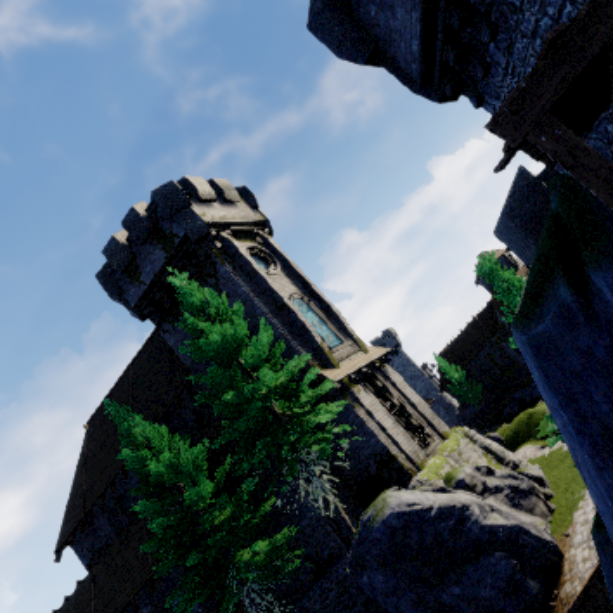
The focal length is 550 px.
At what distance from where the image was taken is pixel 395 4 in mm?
9220

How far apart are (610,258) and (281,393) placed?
18317mm

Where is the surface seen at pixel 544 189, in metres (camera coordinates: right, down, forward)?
(5.30, -2.58, 11.41)

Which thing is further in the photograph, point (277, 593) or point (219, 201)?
point (219, 201)

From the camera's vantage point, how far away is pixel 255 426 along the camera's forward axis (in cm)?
2367

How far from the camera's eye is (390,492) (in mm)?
22300

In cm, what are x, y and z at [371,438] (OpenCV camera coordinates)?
(329, 607, 2751)

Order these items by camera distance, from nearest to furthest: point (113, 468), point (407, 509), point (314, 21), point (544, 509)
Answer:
point (314, 21), point (407, 509), point (544, 509), point (113, 468)

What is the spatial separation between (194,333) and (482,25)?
19.1 meters

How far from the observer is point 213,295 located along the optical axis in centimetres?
2455

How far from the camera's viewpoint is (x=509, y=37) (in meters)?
8.01

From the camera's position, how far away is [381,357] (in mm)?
32036

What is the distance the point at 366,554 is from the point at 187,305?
11.8m

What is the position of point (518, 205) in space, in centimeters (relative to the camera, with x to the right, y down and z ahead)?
(468, -222, 1145)

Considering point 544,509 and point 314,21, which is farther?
point 544,509

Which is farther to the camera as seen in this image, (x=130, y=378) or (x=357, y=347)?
(x=130, y=378)

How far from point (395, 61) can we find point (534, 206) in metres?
4.37

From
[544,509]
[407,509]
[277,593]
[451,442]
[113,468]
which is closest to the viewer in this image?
[407,509]

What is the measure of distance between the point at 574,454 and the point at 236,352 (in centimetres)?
1698

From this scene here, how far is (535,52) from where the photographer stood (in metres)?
7.78

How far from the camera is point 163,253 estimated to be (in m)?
32.0

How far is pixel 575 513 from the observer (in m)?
22.8

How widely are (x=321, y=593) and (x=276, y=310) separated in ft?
42.1
